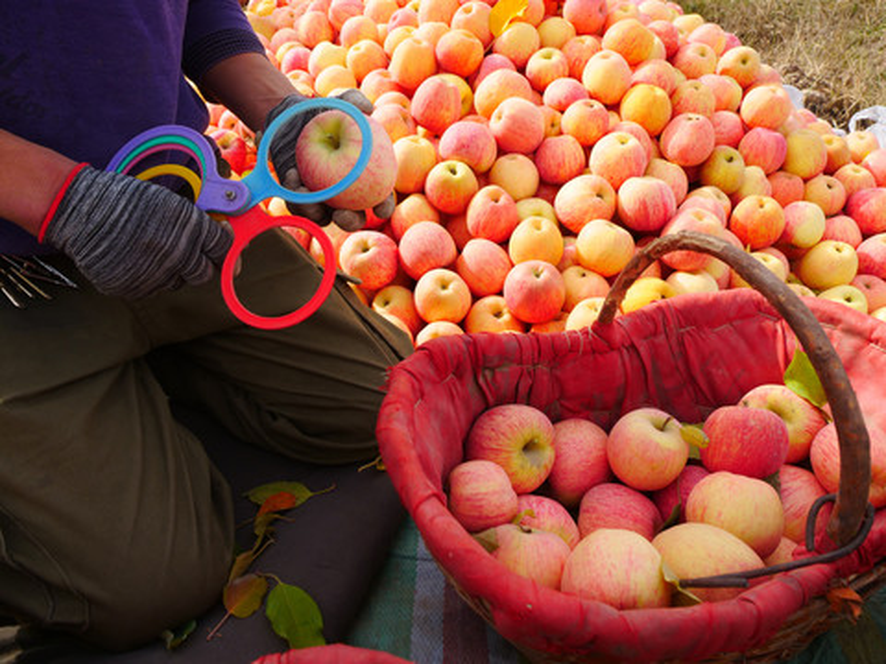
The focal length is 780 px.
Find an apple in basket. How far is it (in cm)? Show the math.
Location: (617, 570)
Opposite edges: (567, 559), (670, 585)
Size in the image = sqrt((670 - 567)^2 + (585 - 559)^2) = 106 px
Physical size ≈ 8.0 cm
Distance = focal length * physical size / size in the image = 780 * 8.0 / 106 = 58.9 cm
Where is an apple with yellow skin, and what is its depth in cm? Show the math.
Location: (706, 556)
Opposite edges: (654, 539), (757, 569)
Size in the image = sqrt((757 - 654)^2 + (569 - 539)^2) = 107 px
Physical size ≈ 8.5 cm
Distance = focal length * physical size / size in the image = 780 * 8.5 / 107 = 62.0 cm
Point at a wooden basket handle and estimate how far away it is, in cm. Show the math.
Location: (809, 342)
Opposite edges: (680, 235), (868, 489)
Size in the image = sqrt((868 - 680)^2 + (489 - 235)^2) = 316 px
Physical size ≈ 21.5 cm
Distance = focal length * physical size / size in the image = 780 * 21.5 / 316 = 53.1 cm
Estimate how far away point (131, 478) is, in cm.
74.1
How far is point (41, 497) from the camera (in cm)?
68.5
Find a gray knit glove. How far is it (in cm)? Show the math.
Location: (133, 235)
Opposite edges: (54, 213), (222, 260)
Size in the image = sqrt((222 - 54)^2 + (260 - 213)^2) = 174 px
Physical size ≈ 14.1 cm
Distance = focal length * physical size / size in the image = 780 * 14.1 / 174 = 63.2 cm
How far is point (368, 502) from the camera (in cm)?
87.3
